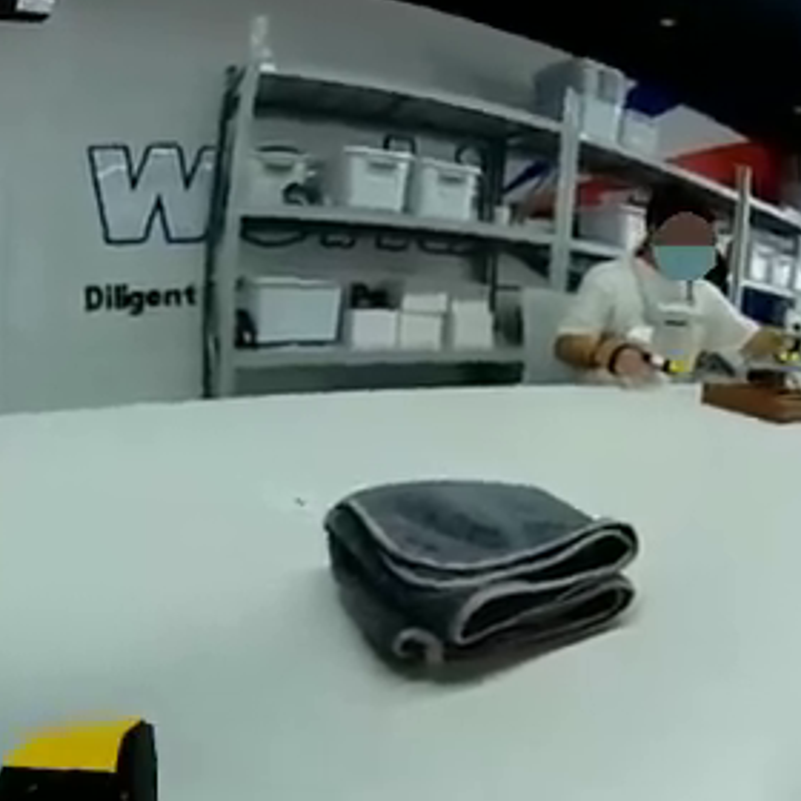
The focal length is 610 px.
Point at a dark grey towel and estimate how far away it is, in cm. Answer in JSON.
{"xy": [456, 570], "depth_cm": 36.7}
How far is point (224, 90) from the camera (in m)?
2.193
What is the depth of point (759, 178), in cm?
455.5
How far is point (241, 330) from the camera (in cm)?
234.0
